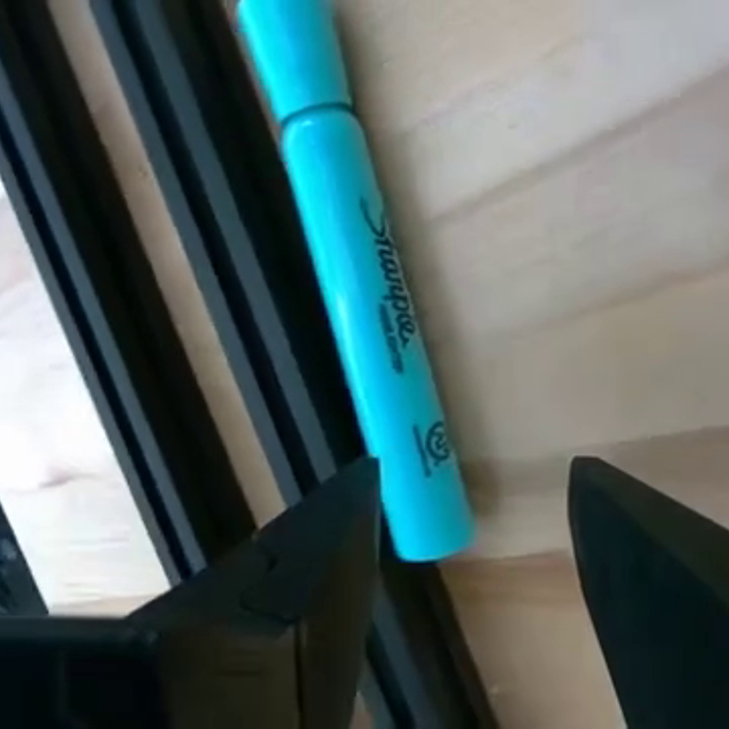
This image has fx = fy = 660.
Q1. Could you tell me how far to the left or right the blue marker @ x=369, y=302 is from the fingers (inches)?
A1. left: 0.6 in

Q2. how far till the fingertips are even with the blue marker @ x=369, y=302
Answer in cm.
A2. 3.0 cm

